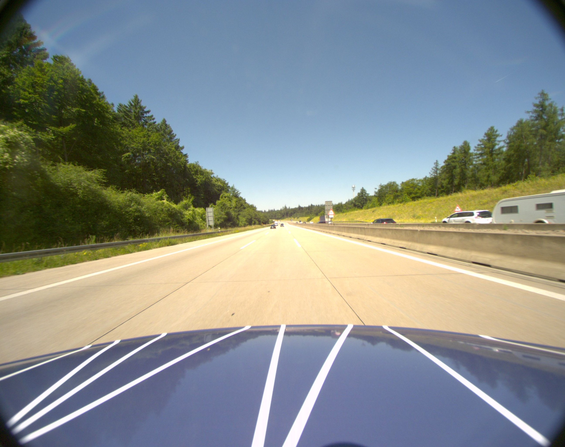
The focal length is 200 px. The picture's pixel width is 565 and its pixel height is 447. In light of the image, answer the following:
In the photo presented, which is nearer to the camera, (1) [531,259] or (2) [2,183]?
(1) [531,259]

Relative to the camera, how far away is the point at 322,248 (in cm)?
1235

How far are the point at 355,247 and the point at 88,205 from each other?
18961mm

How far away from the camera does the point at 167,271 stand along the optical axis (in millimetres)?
7475

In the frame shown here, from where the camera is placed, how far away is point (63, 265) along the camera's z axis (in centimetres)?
884

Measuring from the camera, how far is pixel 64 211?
12379 millimetres

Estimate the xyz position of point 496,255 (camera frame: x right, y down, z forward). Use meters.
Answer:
(6.18, 0.86, 5.78)

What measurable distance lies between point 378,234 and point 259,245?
27.9 ft

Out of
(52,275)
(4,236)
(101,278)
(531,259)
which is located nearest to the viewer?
(531,259)

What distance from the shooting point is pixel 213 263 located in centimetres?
885

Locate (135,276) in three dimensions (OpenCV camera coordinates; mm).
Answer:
(-5082, 1757, 6824)

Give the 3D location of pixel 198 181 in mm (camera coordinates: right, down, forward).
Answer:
(-31686, -16501, 73389)

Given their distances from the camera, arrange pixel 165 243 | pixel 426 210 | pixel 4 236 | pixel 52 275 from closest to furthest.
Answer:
pixel 52 275
pixel 4 236
pixel 165 243
pixel 426 210

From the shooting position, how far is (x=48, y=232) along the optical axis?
11686 mm

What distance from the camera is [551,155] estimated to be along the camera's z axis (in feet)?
153

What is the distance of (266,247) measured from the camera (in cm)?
1400

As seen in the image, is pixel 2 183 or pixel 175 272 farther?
pixel 2 183

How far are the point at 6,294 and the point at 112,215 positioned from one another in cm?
1350

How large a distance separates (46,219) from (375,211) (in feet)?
253

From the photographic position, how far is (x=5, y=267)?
24.7ft

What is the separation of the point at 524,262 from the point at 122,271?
1285 cm

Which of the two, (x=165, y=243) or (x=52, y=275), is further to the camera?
(x=165, y=243)

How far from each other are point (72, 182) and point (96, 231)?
3.72m
